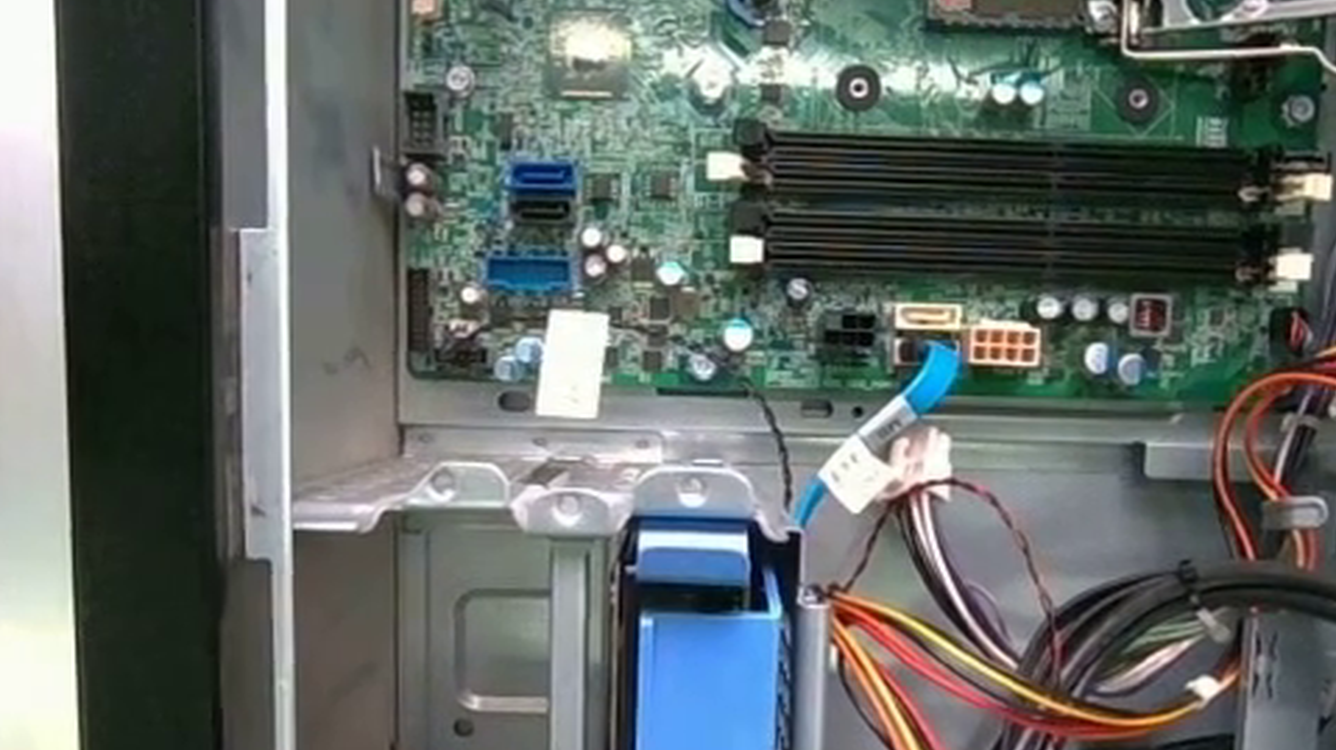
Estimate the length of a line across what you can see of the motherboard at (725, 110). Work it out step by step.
Physical size ≈ 24.1 cm
Endpoints: (403, 110), (1317, 110)
Size in pixels = 1317 − 403 = 914 px
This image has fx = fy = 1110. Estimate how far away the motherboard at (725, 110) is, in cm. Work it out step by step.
Depth = focal length × physical size / size in pixels = 1110 × 24.1 / 914 = 29.3 cm
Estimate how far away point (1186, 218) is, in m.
0.292
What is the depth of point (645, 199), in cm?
29.2
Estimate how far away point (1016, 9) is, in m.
0.288
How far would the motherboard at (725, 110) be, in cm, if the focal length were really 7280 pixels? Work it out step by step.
Depth = focal length × physical size / size in pixels = 7280 × 24.1 / 914 = 192.0 cm
